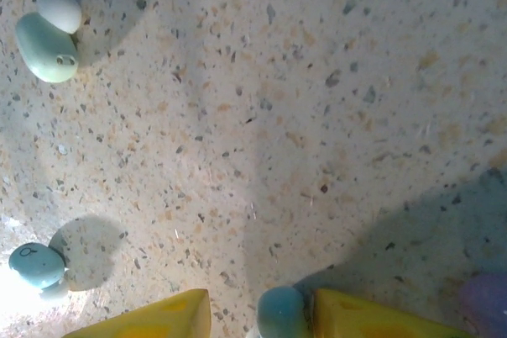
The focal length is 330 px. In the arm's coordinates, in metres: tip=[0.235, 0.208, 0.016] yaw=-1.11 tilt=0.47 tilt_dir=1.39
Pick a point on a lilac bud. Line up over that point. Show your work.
Lilac bud: pixel (495, 311)
Where the gripper would land: (261, 305)
Error right in the image ≈ 0.053 m
Error up in the image ≈ 0.012 m
Image right, in the arm's axes = (cos(yaw), sin(yaw)) = (cos(-1.11), sin(-1.11)) = (0.445, -0.896)
Image up, in the arm's axes = (-sin(yaw), cos(yaw)) = (0.896, 0.445)
Move = error right · image right + error up · image up = 0.053 · (0.445, -0.896) + 0.012 · (0.896, 0.445) = (0.034, -0.042) m
Target = tip + move = (0.235, 0.208) + (0.034, -0.042) = (0.269, 0.166) m
Distance to move = √(0.034² + (-0.042)²) = 0.054 m
Lined up already (within 0.02 m)? 0.054 ≥ 0.02, so no
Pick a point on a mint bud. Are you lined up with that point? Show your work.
Mint bud: pixel (280, 327)
Where the gripper would land: (261, 305)
Error right in the image ≈ 0.006 m
Error up in the image ≈ -0.004 m
Image right, in the arm's axes = (cos(yaw), sin(yaw)) = (cos(-1.11), sin(-1.11)) = (0.445, -0.896)
Image up, in the arm's axes = (-sin(yaw), cos(yaw)) = (0.896, 0.445)
Move = error right · image right + error up · image up = 0.006 · (0.445, -0.896) + (-0.004) · (0.896, 0.445) = (-0.001, -0.007) m
Target = tip + move = (0.235, 0.208) + (-0.001, -0.007) = (0.234, 0.201) m
Distance to move = √((-0.001)² + (-0.007)²) = 0.007 m
Lined up (within 0.02 m)? 0.007 < 0.02, so yes
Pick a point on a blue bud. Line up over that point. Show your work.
Blue bud: pixel (37, 266)
Where the gripper would land: (261, 305)
Error right in the image ≈ -0.094 m
Error up in the image ≈ -0.003 m
Image right, in the arm's axes = (cos(yaw), sin(yaw)) = (cos(-1.11), sin(-1.11)) = (0.445, -0.896)
Image up, in the arm's axes = (-sin(yaw), cos(yaw)) = (0.896, 0.445)
Move = error right · image right + error up · image up = -0.094 · (0.445, -0.896) + (-0.003) · (0.896, 0.445) = (-0.045, 0.083) m
Target = tip + move = (0.235, 0.208) + (-0.045, 0.083) = (0.190, 0.291) m
Distance to move = √((-0.045)² + 0.083²) = 0.094 m
Lined up already (within 0.02 m)? 0.094 ≥ 0.02, so no
